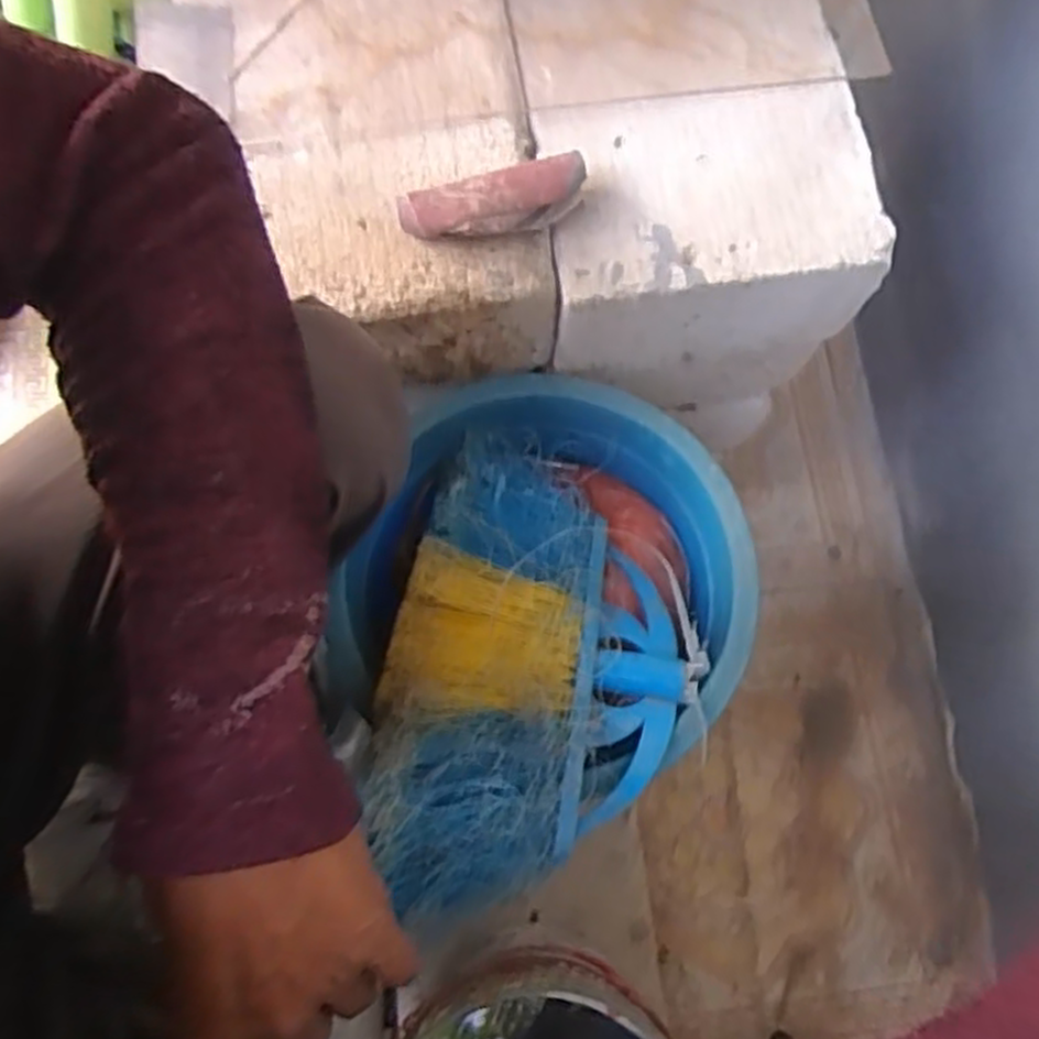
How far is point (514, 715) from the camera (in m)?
0.458
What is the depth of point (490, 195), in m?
0.464
